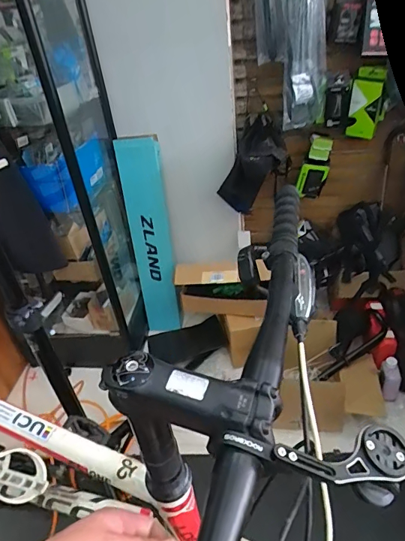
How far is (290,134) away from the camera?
5.543ft

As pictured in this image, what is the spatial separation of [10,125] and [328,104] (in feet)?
3.58

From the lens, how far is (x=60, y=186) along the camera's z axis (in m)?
2.14

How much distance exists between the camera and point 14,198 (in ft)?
4.41

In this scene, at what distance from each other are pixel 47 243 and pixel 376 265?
128.0cm

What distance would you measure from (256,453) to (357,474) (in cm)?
6.4

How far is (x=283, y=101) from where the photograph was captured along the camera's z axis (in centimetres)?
152.2

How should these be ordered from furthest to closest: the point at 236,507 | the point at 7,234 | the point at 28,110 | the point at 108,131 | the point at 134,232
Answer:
the point at 134,232
the point at 108,131
the point at 7,234
the point at 28,110
the point at 236,507

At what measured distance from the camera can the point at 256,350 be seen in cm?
34.1

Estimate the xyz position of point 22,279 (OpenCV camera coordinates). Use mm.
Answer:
(-668, 32, 1547)

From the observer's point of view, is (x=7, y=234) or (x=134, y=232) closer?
(x=7, y=234)

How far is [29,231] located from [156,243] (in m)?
0.55

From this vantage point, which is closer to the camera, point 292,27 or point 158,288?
point 292,27

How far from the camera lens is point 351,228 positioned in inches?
69.69

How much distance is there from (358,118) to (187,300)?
98.8 centimetres

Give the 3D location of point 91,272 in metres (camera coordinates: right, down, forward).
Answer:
(-0.419, 0.007, 1.573)

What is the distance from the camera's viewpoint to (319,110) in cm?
153.8

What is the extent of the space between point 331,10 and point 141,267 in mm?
1223

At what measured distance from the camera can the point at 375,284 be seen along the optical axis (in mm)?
1733

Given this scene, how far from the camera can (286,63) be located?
145.4 centimetres

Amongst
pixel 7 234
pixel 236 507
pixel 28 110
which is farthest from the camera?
pixel 7 234

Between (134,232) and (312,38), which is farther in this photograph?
(134,232)

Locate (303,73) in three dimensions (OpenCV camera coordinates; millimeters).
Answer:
(357, -696, 1478)
